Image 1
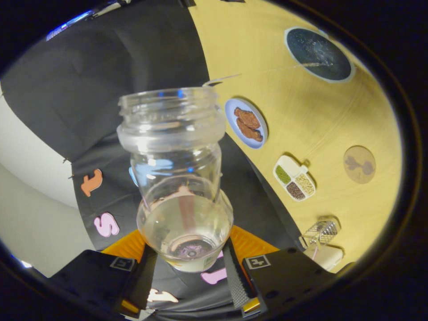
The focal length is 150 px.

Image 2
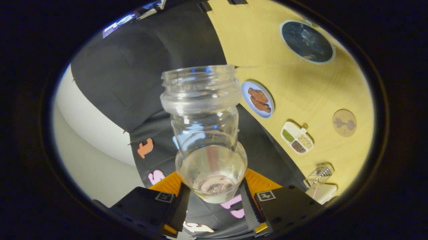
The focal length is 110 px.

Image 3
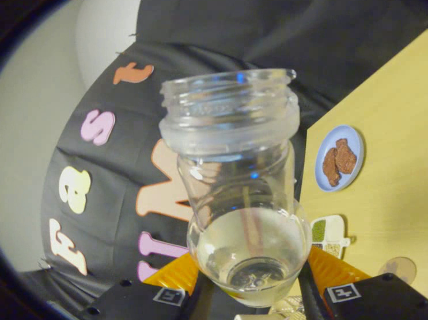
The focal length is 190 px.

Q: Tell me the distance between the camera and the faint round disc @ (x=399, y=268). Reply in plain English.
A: The depth is 13.5 cm.
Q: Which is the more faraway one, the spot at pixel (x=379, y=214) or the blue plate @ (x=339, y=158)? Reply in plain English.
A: The blue plate @ (x=339, y=158) is deeper.
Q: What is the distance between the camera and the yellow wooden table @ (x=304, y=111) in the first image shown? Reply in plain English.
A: Maybe 24.4 cm.
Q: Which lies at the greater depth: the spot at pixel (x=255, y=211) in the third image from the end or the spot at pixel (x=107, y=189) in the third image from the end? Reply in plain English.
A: I'd go with the spot at pixel (x=107, y=189) in the third image from the end.
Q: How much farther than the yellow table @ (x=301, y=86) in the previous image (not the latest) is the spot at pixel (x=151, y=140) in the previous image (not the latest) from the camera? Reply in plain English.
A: 82.7 cm farther.
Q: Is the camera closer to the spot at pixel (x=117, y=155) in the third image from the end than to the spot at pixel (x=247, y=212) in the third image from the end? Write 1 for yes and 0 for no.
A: 0
